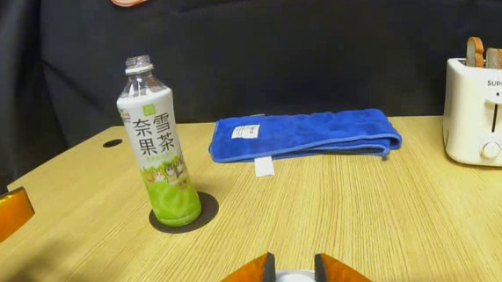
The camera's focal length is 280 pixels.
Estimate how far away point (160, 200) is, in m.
0.29
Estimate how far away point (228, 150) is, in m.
0.51
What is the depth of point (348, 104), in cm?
61.5
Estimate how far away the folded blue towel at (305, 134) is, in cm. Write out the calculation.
True size ~ 36.5 cm
Endpoints: (212, 139), (398, 131)
Apparent size = sqrt((398 - 212)**2 + (139 - 131)**2) = 186 px
Depth = focal length * true size / apparent size = 280 * 36.5 / 186 = 54.9 cm
